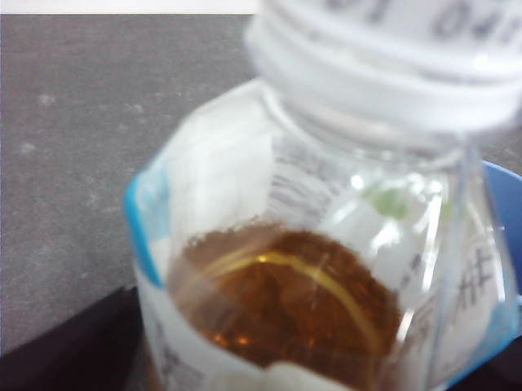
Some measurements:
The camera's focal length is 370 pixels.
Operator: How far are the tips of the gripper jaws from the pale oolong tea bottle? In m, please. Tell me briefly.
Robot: About 0.154 meters from the pale oolong tea bottle.
